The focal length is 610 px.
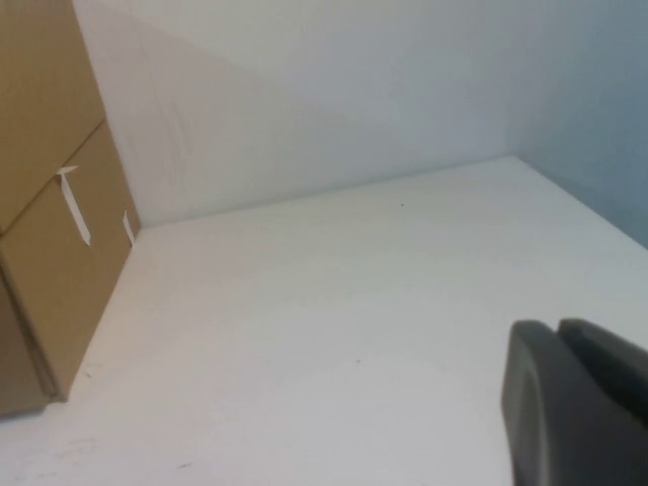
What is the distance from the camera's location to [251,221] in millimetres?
734

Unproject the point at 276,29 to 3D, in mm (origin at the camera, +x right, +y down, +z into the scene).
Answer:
(-43, -241, 672)

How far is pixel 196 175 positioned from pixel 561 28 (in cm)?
46.1

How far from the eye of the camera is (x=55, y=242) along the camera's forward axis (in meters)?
0.487

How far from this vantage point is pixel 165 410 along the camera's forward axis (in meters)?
0.439

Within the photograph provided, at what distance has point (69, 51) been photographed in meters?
0.588

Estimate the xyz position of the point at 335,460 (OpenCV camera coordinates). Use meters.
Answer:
(0.012, 0.128, 0.372)

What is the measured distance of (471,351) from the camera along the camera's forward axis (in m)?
0.446

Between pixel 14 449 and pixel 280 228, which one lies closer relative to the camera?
pixel 14 449

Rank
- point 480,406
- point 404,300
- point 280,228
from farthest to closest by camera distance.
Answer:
point 280,228
point 404,300
point 480,406

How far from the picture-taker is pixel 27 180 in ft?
1.482

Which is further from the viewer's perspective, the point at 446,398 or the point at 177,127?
the point at 177,127

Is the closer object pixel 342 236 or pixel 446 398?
pixel 446 398

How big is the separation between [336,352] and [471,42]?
431 millimetres

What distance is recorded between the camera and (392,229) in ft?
2.143

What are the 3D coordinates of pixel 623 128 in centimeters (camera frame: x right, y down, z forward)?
(38.7, -15.4, 77.8)

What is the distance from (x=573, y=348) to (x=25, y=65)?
0.495 metres

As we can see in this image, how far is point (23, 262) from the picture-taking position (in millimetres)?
427

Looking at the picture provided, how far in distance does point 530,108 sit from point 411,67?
163mm

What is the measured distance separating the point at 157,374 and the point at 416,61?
1.509ft

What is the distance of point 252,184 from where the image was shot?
2.505ft

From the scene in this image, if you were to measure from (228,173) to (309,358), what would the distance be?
0.350 meters

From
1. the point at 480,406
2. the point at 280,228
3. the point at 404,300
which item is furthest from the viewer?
the point at 280,228
